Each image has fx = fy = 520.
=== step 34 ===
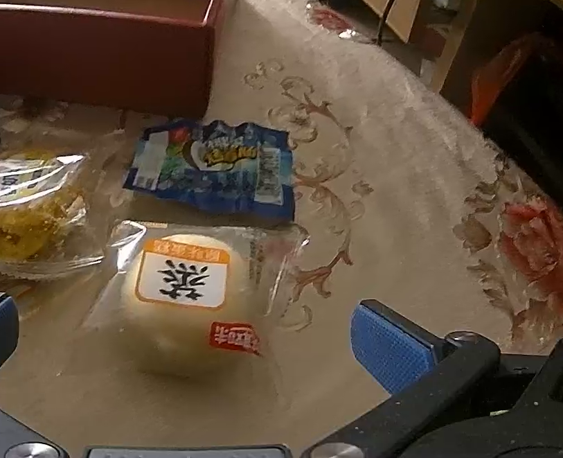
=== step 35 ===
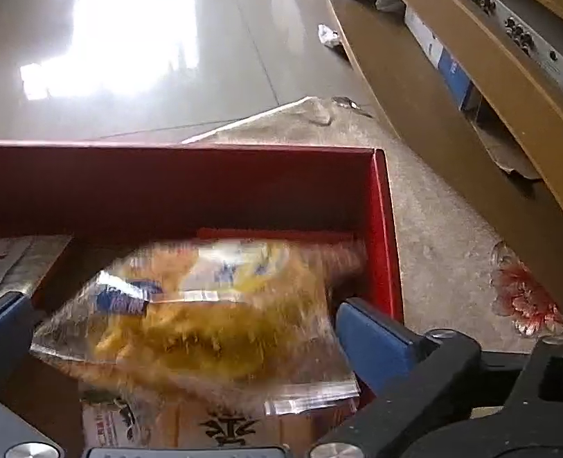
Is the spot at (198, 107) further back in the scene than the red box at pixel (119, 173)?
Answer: Yes
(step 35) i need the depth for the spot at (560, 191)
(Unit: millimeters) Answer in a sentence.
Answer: Along the camera's viewing axis, the spot at (560, 191) is 325 millimeters out.
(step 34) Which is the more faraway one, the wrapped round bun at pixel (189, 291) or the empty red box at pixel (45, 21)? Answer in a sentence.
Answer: Of the wrapped round bun at pixel (189, 291) and the empty red box at pixel (45, 21), the one farther from the camera is the empty red box.
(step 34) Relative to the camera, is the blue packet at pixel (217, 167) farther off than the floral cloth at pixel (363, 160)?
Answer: No
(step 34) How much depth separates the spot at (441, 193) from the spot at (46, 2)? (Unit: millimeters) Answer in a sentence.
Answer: From the camera, the spot at (46, 2) is more distant than the spot at (441, 193) by 61 millimeters.
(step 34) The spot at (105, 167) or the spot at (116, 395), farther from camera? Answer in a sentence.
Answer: Of the spot at (105, 167) and the spot at (116, 395), the one sitting further away is the spot at (105, 167).
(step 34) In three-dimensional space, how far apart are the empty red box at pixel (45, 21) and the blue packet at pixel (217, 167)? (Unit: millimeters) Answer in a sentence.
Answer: The segment joining the empty red box at pixel (45, 21) and the blue packet at pixel (217, 167) has a length of 128 millimeters.
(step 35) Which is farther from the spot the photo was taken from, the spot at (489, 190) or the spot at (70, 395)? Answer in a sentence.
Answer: Of the spot at (489, 190) and the spot at (70, 395), the one farther from the camera is the spot at (489, 190).
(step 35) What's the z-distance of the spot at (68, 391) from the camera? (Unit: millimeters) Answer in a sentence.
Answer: Looking through the camera, the spot at (68, 391) is about 215 millimeters away.
